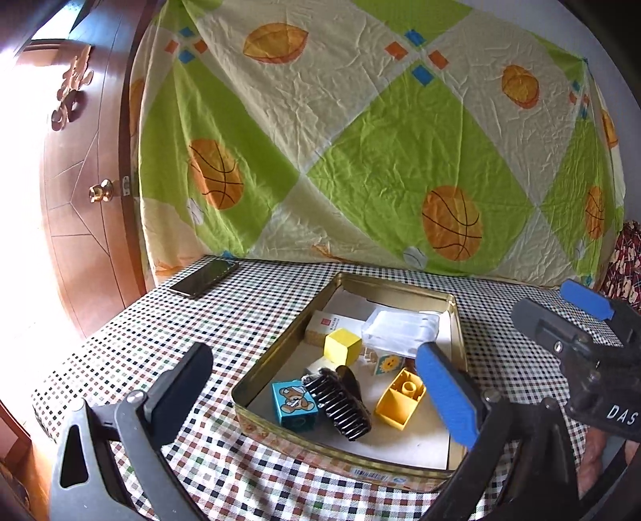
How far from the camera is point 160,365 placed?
0.818 feet

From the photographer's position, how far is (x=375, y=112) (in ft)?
1.243

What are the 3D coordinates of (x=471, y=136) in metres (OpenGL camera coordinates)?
(0.321, 0.278, -0.363)

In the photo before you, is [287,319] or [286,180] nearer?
[287,319]

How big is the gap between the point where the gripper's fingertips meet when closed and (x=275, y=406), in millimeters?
102

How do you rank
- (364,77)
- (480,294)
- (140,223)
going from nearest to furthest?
(364,77)
(480,294)
(140,223)

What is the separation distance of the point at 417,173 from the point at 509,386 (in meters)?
0.401

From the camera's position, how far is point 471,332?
33.0cm

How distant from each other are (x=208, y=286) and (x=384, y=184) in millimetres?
392

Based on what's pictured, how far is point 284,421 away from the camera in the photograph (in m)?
0.171

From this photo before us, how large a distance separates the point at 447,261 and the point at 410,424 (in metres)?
0.403

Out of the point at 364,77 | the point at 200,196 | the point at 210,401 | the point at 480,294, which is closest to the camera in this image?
the point at 210,401

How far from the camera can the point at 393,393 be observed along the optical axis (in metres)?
0.186

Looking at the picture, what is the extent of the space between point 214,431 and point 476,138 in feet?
2.055

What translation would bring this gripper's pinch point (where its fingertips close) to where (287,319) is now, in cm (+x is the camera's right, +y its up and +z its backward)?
(-4.0, -3.4, -23.5)

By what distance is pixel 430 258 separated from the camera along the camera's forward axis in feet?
1.632

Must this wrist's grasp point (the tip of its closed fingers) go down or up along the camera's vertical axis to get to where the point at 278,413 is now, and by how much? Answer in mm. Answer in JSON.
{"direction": "down", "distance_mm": 78}

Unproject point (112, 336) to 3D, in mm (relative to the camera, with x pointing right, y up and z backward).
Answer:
(-313, -98, -277)

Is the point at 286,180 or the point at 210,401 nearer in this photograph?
the point at 210,401

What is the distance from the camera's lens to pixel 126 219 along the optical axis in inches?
20.18

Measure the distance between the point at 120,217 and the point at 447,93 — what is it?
840 millimetres

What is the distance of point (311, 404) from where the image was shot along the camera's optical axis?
0.183 m

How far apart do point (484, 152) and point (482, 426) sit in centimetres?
53.0

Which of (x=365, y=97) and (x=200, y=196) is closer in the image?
(x=365, y=97)

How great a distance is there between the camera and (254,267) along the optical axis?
53.6 centimetres

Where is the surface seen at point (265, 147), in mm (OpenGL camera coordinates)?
(-100, 262, -452)

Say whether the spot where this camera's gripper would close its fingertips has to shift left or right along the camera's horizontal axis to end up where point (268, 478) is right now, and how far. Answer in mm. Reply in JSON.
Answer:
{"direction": "left", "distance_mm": 37}
